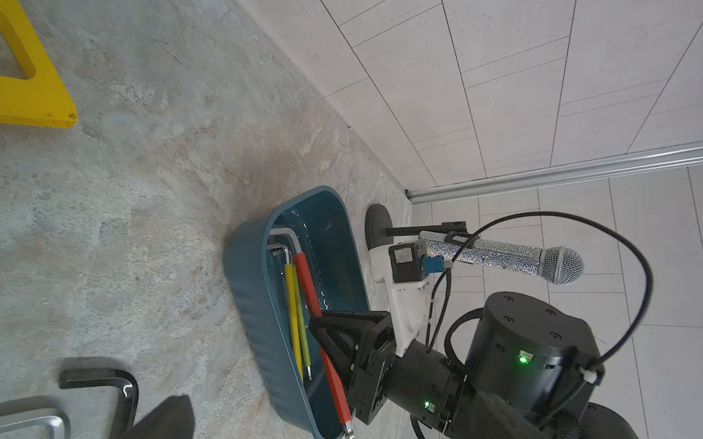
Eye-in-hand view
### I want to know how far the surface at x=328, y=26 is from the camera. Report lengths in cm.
39 cm

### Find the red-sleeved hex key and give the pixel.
x=311, y=291

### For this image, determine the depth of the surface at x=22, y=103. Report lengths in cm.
16 cm

